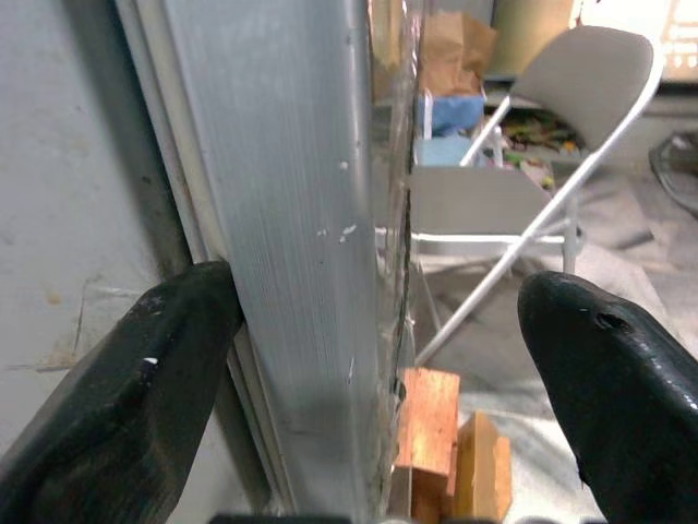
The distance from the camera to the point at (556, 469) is 0.842 m.
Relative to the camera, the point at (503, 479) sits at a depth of 0.825 m.
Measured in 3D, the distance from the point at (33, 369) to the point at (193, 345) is 0.041 m.
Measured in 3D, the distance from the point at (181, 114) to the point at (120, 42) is 0.016 m.
